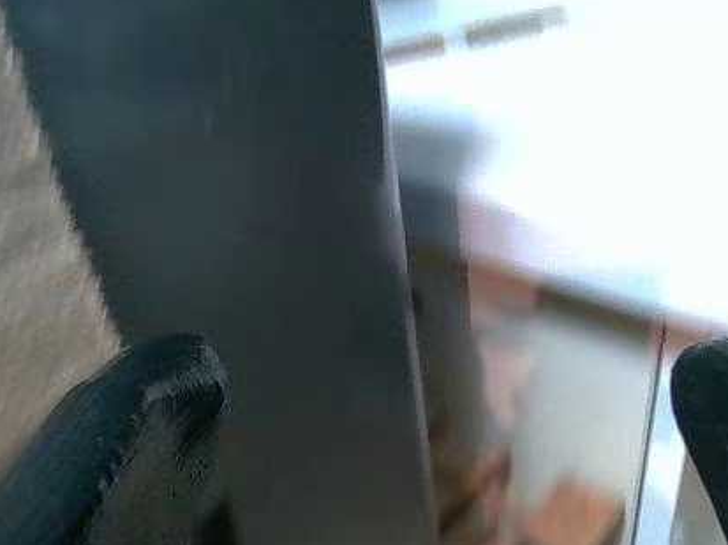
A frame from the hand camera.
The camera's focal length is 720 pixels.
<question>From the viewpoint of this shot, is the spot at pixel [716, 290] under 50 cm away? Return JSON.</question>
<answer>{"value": true}</answer>
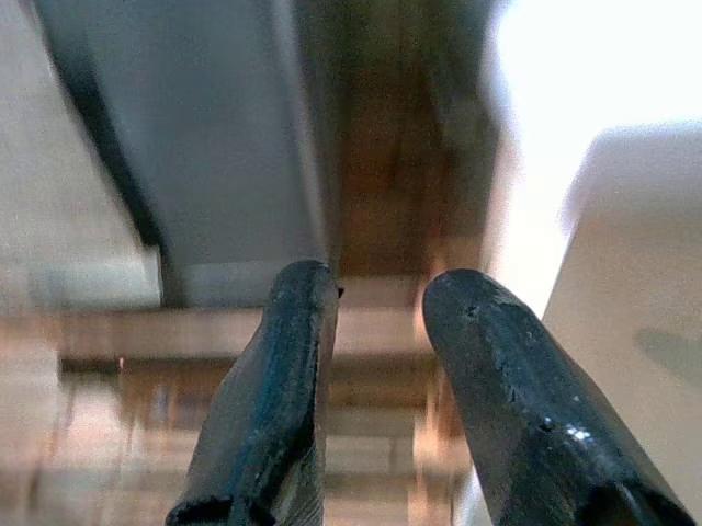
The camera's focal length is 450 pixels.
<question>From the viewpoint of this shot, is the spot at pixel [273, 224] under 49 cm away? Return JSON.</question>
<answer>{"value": true}</answer>
